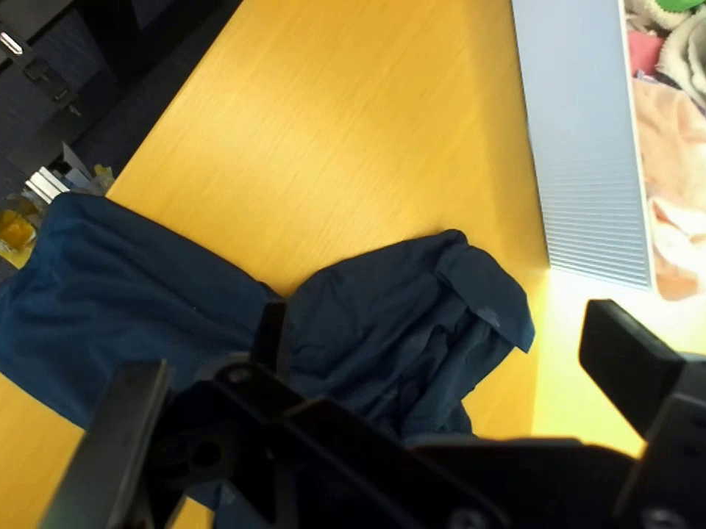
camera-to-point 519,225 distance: 63.1 centimeters
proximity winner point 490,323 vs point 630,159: Point 630,159
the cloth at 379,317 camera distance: 58.9 centimeters
